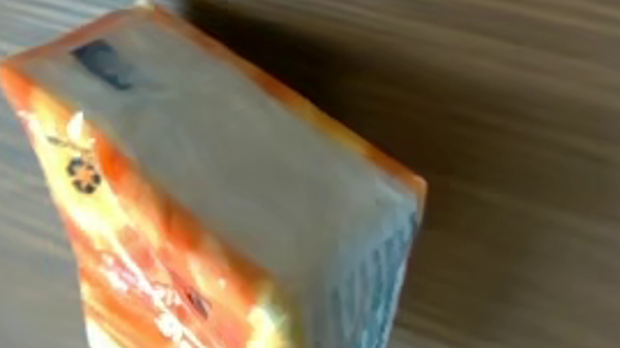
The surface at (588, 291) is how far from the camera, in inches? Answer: Roughly 4.2 inches
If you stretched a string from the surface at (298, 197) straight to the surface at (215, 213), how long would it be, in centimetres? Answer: Roughly 0.9 centimetres
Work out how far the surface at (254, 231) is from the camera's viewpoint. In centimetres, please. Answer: Roughly 7.6 centimetres
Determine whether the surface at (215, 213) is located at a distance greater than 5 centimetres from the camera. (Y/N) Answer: Y
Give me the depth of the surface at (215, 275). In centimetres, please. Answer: Roughly 7.6 centimetres
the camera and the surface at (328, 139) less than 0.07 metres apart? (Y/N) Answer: N
